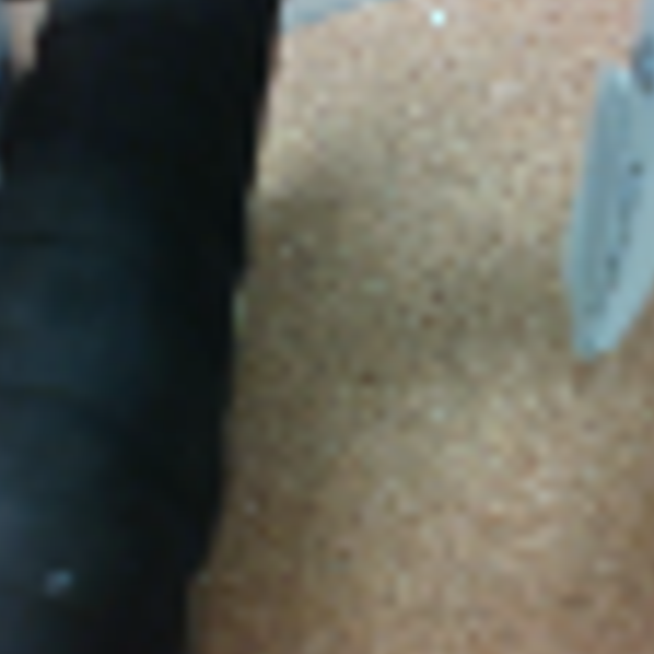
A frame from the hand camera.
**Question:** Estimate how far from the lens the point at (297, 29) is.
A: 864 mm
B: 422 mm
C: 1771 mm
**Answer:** B

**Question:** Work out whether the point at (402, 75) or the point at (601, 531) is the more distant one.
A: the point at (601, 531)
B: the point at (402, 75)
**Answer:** B

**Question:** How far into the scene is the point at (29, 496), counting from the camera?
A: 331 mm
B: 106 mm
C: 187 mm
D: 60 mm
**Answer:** B

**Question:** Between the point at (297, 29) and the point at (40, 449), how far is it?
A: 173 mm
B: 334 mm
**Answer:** B

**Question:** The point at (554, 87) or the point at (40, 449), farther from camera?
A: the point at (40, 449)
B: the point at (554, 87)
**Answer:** B

